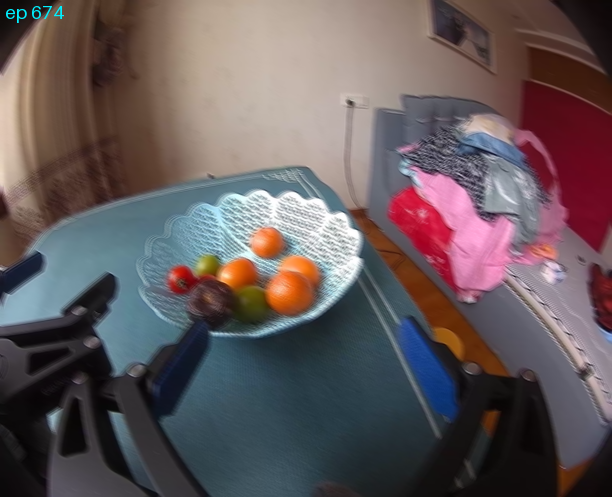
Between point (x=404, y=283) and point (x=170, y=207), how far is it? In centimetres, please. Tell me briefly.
Looks like 122.4 centimetres.

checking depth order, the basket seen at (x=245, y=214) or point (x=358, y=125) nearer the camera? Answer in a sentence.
The basket seen at (x=245, y=214) is closest.

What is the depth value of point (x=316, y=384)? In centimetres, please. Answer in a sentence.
It's 16.3 centimetres away.

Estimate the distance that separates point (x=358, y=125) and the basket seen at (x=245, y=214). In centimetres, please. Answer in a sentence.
My estimate is 148.5 centimetres.

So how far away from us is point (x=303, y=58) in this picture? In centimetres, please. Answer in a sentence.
It's 108.2 centimetres away.

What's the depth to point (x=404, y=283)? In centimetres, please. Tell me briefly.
Roughly 125.9 centimetres from the viewpoint.

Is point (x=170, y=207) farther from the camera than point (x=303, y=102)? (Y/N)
N.

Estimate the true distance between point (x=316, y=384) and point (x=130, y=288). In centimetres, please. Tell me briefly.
Just about 25.0 centimetres.

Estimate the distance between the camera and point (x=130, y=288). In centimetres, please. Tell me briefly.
Depth: 23.8 centimetres.

